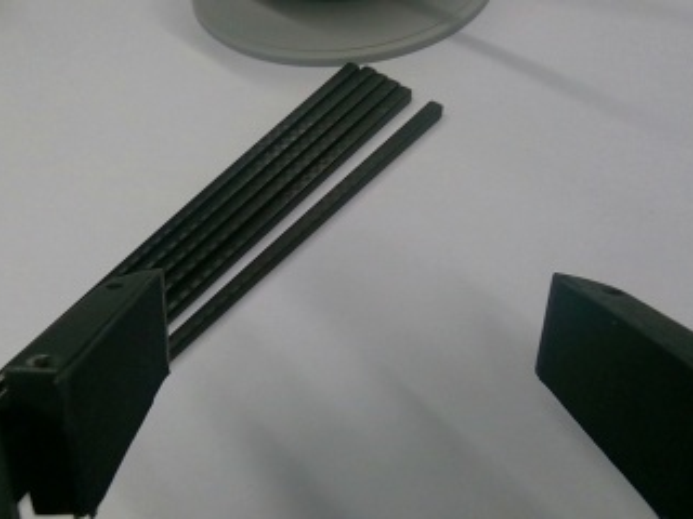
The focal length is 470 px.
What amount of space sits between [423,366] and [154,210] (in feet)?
0.361

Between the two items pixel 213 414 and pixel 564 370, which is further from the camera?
pixel 213 414

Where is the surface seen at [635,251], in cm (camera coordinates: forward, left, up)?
(15.6, -9.1, 0.2)

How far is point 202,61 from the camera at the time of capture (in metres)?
0.217

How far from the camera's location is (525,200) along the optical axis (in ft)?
0.552

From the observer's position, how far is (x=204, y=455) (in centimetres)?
12.5

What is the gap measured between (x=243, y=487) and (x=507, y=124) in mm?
158

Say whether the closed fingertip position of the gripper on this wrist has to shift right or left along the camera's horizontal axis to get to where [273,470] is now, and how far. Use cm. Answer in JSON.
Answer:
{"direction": "left", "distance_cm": 1.8}

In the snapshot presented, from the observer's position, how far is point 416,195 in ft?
0.558

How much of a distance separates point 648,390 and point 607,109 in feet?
0.500

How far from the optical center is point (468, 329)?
0.468 feet

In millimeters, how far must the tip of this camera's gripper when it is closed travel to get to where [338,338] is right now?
34

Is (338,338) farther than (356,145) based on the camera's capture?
No

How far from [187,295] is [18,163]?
0.108m

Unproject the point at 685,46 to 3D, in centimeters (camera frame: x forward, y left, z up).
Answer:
(20.9, -14.2, 9.0)

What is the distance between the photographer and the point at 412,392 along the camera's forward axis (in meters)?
0.133

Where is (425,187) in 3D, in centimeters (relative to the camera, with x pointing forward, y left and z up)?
(17.2, -2.8, 2.6)

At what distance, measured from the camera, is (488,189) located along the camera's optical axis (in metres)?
0.171

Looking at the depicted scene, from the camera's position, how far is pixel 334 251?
6.24 inches

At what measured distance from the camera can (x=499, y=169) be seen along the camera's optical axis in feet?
0.576

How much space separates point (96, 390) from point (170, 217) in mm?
114

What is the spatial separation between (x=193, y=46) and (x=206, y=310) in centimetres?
14.7

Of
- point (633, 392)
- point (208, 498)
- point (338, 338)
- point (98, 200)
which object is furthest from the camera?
point (98, 200)

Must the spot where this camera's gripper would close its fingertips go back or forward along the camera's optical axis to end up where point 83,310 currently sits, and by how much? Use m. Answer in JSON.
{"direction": "back", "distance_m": 0.041}

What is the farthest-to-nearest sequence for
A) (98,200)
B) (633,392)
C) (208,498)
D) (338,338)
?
(98,200) → (338,338) → (208,498) → (633,392)

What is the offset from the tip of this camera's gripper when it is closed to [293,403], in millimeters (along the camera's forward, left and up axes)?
(20, 14, -34)
